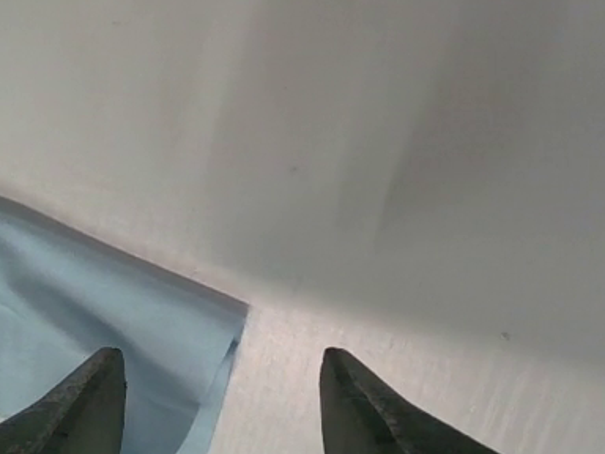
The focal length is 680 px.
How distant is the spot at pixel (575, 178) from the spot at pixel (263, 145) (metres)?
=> About 0.072 m apart.
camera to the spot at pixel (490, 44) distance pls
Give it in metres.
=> Looks like 0.157 m.
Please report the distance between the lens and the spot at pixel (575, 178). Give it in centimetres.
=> Looks like 16.1 cm.
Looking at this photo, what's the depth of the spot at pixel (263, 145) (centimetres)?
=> I'd estimate 16.9 cm.
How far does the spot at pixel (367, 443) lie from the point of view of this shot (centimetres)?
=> The depth is 10.0 cm.
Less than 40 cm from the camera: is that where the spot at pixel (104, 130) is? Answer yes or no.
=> Yes
